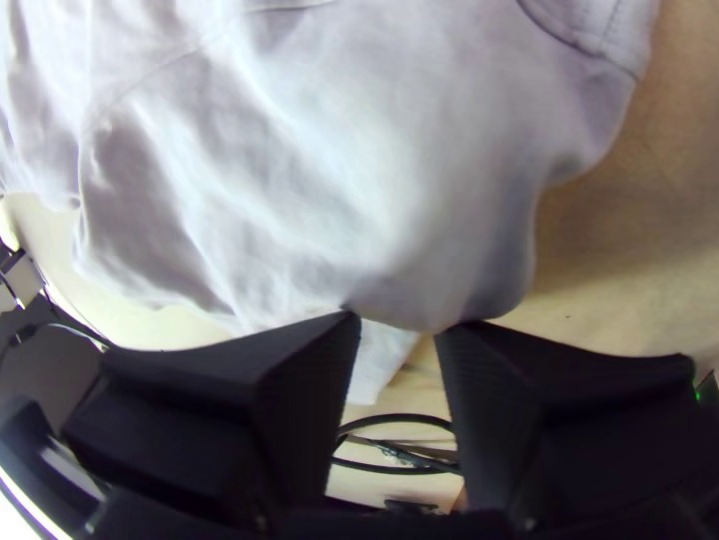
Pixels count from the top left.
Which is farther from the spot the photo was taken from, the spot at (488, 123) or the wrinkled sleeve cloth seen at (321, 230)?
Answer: The wrinkled sleeve cloth seen at (321, 230).
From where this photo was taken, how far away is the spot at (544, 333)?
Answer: 11 cm.
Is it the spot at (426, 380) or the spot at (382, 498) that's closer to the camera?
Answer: The spot at (426, 380).
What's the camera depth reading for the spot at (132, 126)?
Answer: 9 cm.
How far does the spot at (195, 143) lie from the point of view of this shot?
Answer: 9 cm.
